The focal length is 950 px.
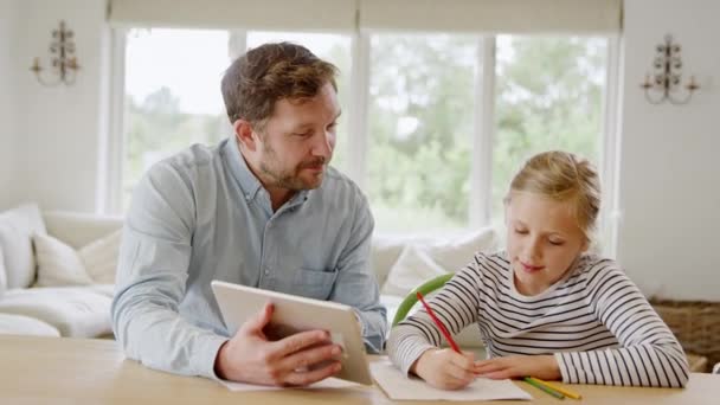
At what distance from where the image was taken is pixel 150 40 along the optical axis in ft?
18.6

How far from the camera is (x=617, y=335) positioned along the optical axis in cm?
170

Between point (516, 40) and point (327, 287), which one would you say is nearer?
point (327, 287)

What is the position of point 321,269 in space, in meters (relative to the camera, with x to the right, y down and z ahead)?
(-0.08, 0.14, 2.01)

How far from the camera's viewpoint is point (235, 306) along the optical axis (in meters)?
1.51

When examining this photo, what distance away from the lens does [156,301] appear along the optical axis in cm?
170

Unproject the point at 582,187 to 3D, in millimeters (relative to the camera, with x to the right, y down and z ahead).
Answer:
(411, -27, 1751)

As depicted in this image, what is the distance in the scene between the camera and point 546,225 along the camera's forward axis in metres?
1.72

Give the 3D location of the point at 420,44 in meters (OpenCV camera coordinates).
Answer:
(0.36, -0.92, 5.52)

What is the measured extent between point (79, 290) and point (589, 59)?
3.08 meters

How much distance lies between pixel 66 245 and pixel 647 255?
10.5 feet

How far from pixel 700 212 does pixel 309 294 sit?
3783 millimetres

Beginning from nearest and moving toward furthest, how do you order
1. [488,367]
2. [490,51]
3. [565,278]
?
[488,367] < [565,278] < [490,51]

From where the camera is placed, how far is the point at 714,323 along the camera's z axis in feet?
16.5

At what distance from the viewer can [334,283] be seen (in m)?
2.04

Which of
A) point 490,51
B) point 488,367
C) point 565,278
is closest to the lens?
point 488,367

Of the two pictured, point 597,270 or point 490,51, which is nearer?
point 597,270

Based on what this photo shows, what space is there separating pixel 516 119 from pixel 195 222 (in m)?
3.84

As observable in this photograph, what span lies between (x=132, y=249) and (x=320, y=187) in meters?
0.45

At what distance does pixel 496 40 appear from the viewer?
546 cm

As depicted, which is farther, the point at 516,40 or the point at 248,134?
the point at 516,40

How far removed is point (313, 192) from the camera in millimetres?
2035

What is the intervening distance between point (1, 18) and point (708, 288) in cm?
421
